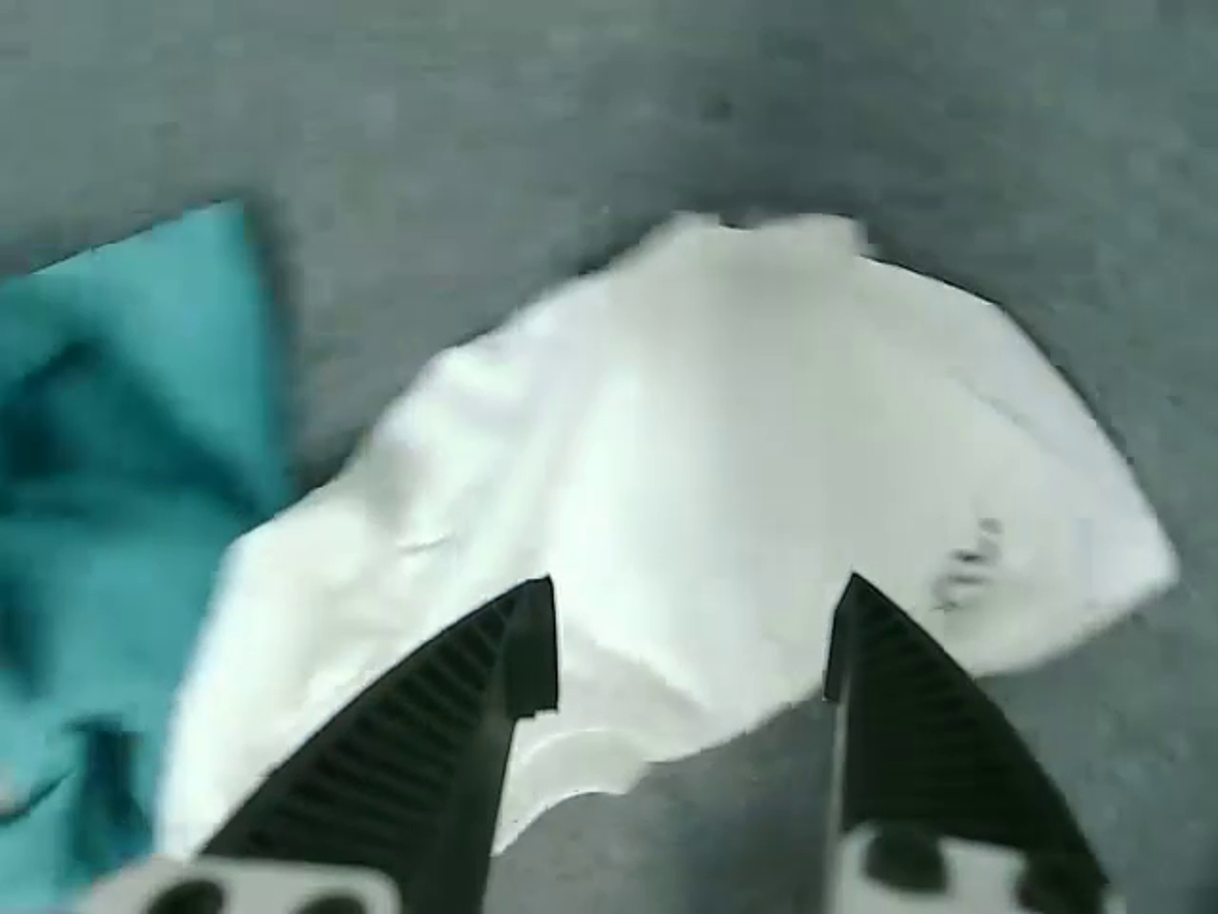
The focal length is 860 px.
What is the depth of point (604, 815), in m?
0.271
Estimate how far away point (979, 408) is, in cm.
24.7
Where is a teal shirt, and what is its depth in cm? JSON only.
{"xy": [141, 389], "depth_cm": 25.1}
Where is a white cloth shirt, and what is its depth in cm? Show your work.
Pixel: (733, 419)
Endpoints: (190, 672), (1053, 372)
Apparent size = sqrt((1053 - 190)^2 + (672 - 372)^2) = 914 px
Physical size: about 25.0 cm
Distance from the camera = focal length * physical size / apparent size = 860 * 25.0 / 914 = 23.5 cm
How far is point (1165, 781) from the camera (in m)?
0.261
